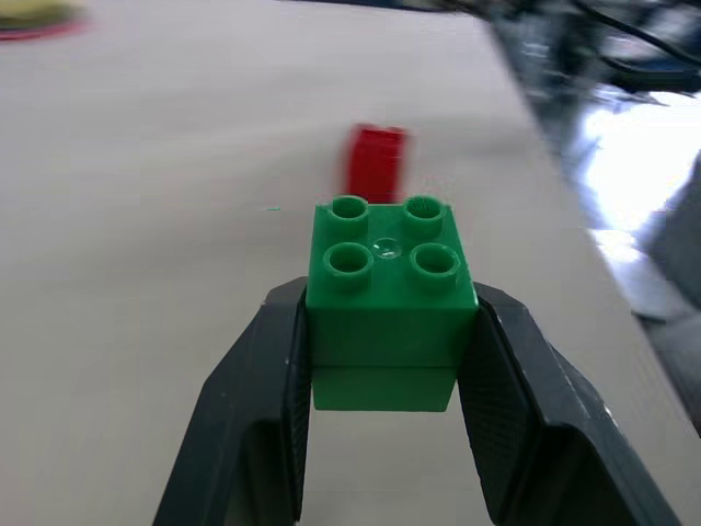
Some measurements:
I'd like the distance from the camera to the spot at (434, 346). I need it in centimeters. ~8.1 centimeters
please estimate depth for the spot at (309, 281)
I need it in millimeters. ~80 millimeters
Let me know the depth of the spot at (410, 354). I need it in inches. ~3.3 inches
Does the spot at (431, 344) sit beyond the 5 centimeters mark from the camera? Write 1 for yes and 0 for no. 1
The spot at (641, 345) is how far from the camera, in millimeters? ~182 millimeters
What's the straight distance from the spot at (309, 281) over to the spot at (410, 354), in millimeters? ~24 millimeters
